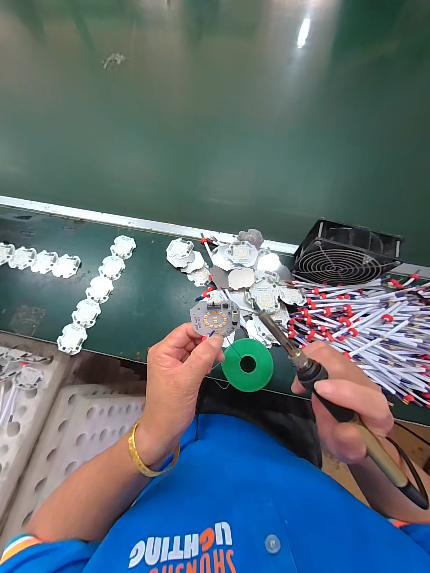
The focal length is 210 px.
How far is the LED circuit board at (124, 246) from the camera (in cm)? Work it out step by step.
Edge pixels: (113, 240), (135, 248)
Actual size ≈ 4.7 cm
Apparent size = √((135 - 113)² + (248 - 240)²) = 23 px
Distance from the camera = focal length × actual size / apparent size = 210 × 4.7 / 23 = 42.9 cm
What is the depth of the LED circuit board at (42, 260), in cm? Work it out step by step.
Edge pixels: (53, 252), (41, 274)
Actual size ≈ 5.0 cm
Apparent size = √((53 - 41)² + (274 - 252)²) = 25 px
Distance from the camera = focal length × actual size / apparent size = 210 × 5.0 / 25 = 42.0 cm
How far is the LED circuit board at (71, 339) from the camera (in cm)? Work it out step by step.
Edge pixels: (78, 324), (64, 353)
Actual size ≈ 5.5 cm
Apparent size = √((78 - 64)² + (353 - 324)²) = 32 px
Distance from the camera = focal length × actual size / apparent size = 210 × 5.5 / 32 = 36.1 cm
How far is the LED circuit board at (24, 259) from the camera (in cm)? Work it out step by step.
Edge pixels: (9, 259), (34, 259)
Actual size ≈ 5.1 cm
Apparent size = 34 - 9 = 25 px
Distance from the camera = focal length × actual size / apparent size = 210 × 5.1 / 25 = 42.8 cm
